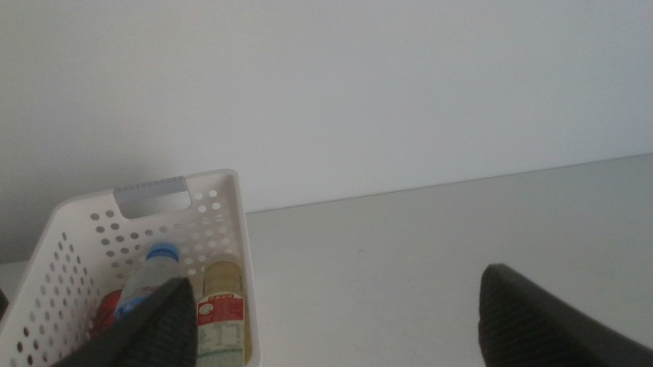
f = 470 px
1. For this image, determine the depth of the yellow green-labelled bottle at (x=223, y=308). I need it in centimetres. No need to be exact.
The camera is 43 centimetres from the yellow green-labelled bottle at (x=223, y=308).
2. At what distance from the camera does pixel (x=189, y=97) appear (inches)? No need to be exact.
I'd estimate 22 inches.
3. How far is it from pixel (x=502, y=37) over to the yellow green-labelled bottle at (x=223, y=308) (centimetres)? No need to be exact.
The distance is about 43 centimetres.
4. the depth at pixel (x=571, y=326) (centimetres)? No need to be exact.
The depth is 8 centimetres.
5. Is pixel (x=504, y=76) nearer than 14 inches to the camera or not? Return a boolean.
false
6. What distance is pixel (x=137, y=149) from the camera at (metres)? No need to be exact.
That's 0.59 metres.
